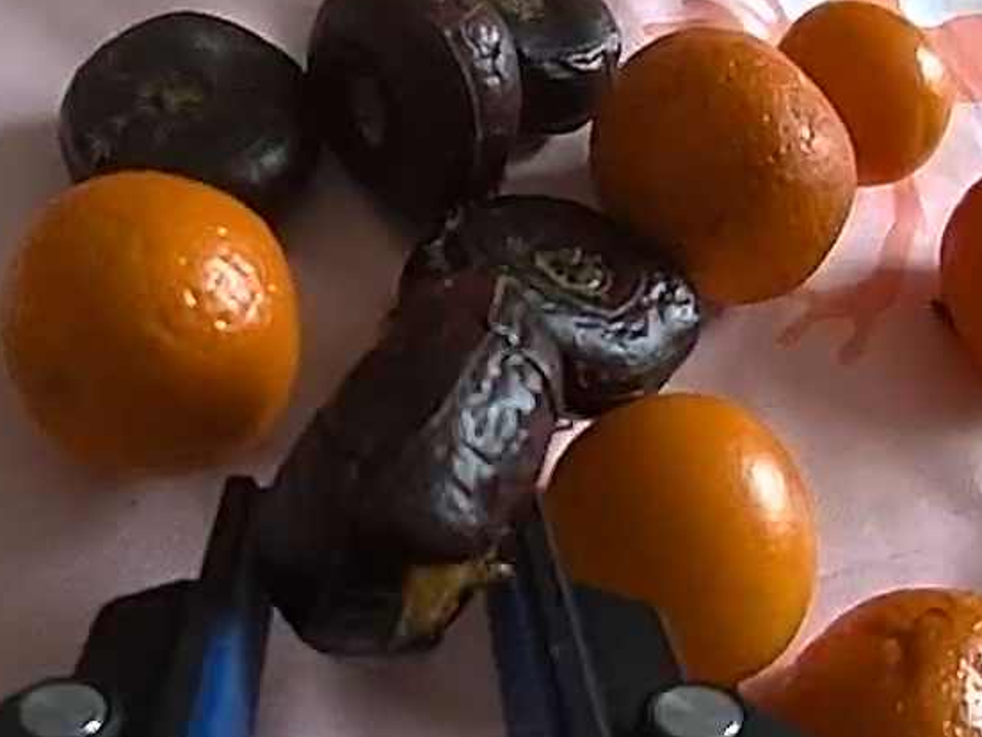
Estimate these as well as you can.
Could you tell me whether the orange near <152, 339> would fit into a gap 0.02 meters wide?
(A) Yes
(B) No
B
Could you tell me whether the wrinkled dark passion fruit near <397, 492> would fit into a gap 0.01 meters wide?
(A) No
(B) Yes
A
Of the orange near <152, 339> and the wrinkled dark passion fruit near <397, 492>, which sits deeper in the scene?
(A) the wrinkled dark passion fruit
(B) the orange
B
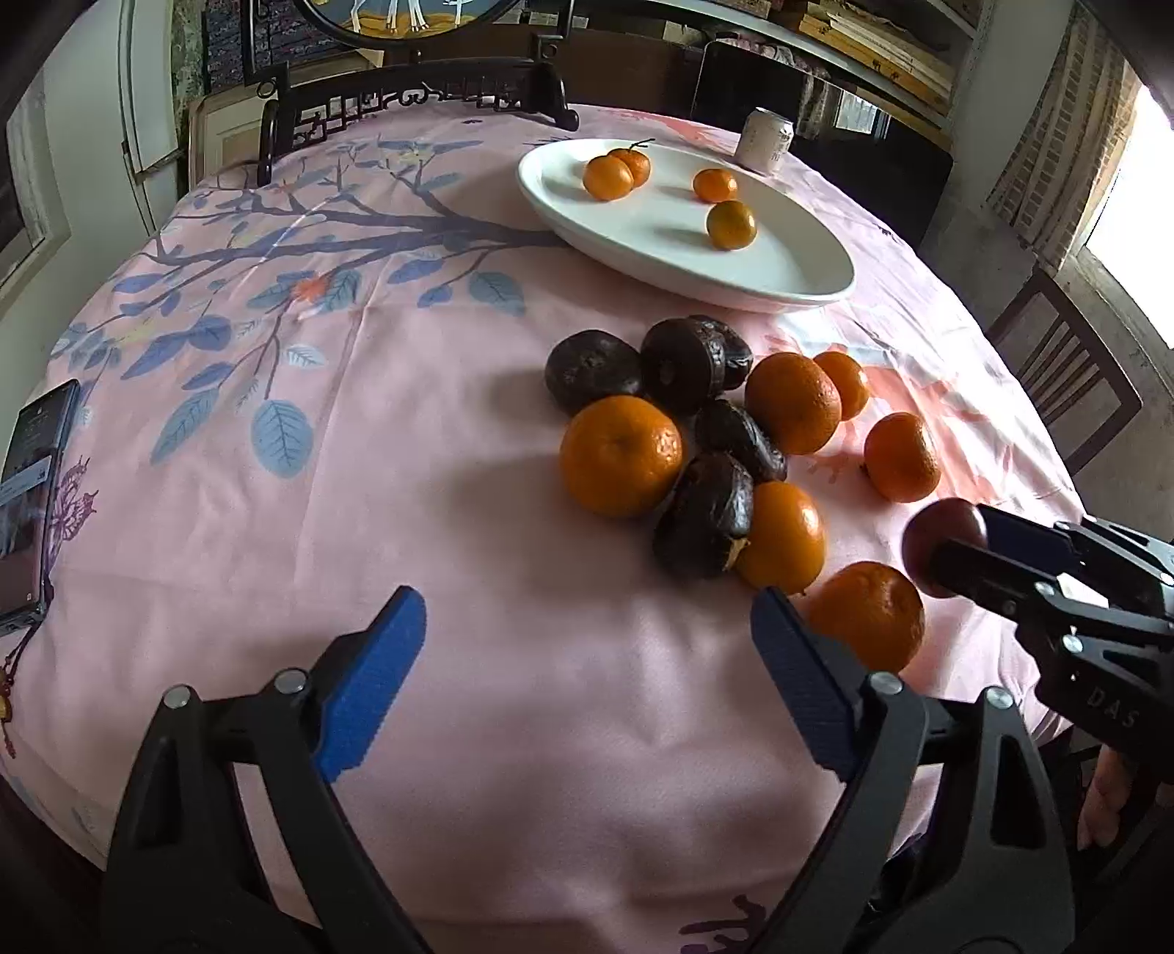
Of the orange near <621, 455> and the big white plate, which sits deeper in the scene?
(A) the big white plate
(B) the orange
A
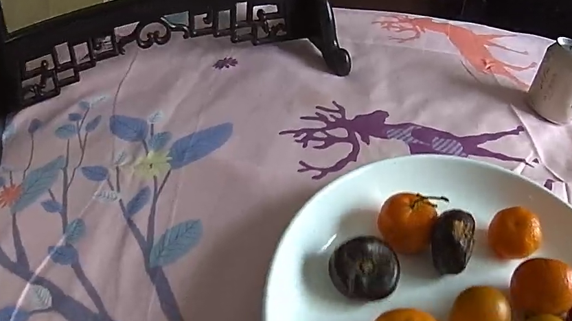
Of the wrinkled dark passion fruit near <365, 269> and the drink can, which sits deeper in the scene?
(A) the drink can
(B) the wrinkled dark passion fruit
A
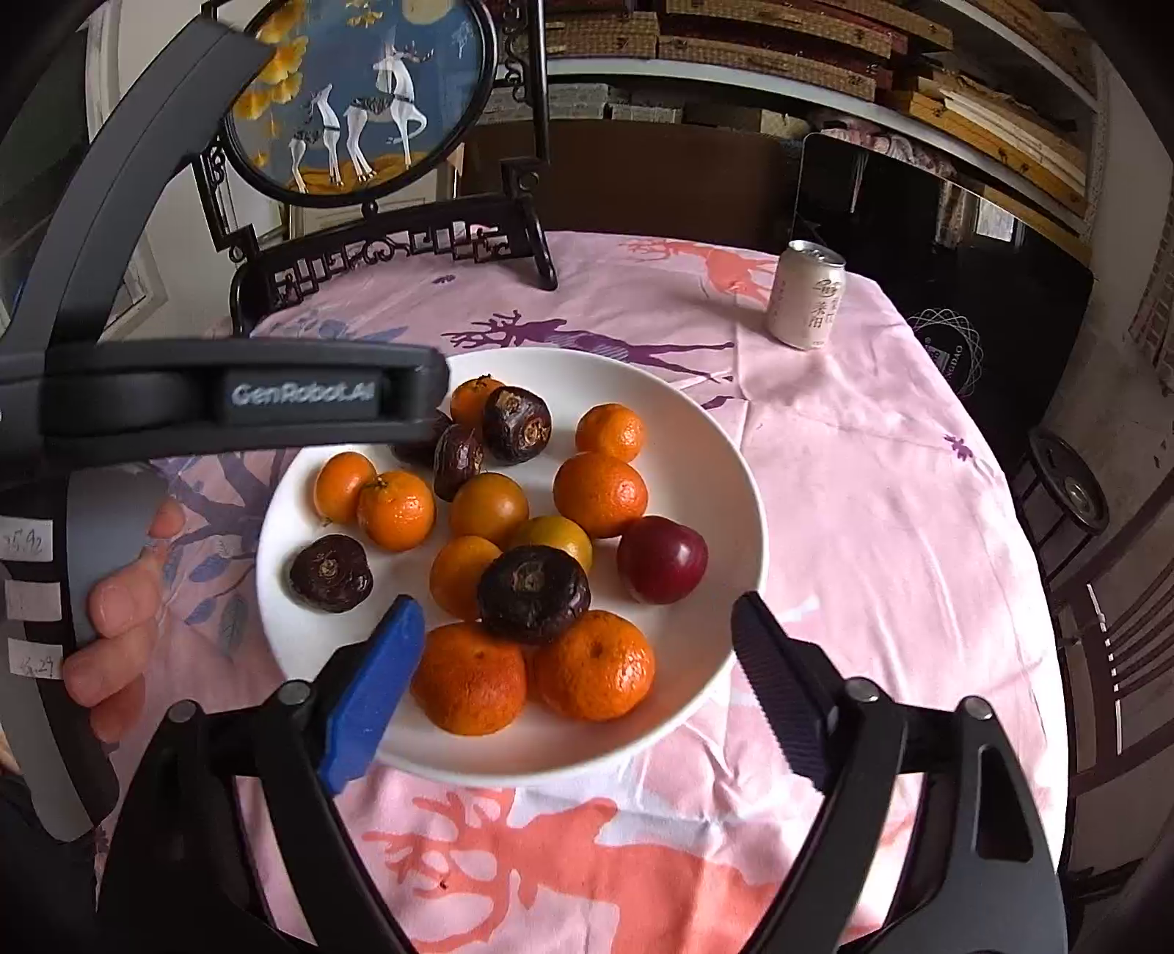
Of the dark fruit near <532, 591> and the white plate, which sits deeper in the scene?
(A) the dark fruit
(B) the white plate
B
